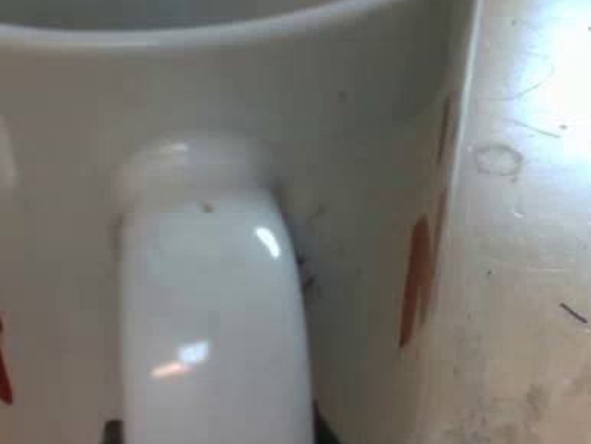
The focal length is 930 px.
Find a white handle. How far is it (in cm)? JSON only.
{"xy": [215, 354], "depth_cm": 8.4}
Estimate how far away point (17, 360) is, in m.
0.135
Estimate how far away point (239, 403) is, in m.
0.083
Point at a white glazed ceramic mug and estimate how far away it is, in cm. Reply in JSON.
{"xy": [173, 92], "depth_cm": 10.5}
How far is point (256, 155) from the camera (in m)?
0.109
